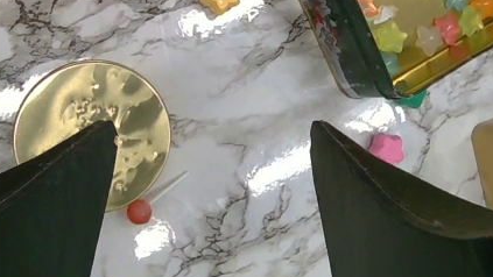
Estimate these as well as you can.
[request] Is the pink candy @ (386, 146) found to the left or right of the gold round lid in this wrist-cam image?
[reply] right
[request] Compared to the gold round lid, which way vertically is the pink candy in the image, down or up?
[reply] down
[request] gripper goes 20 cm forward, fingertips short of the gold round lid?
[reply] no
